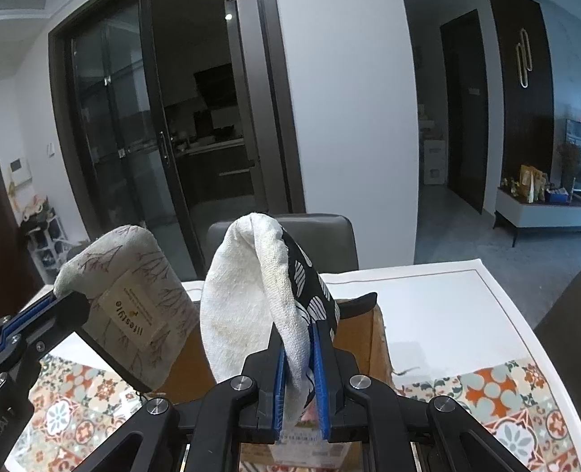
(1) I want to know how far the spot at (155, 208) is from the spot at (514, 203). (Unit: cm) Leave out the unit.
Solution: 263.9
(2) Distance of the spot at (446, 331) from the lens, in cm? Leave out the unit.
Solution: 39.3
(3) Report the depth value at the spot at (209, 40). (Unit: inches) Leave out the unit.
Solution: 106.8
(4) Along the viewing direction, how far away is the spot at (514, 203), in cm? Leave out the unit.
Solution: 165.3
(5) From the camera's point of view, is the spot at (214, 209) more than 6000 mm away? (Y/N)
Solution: N
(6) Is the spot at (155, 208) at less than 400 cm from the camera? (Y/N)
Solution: Y
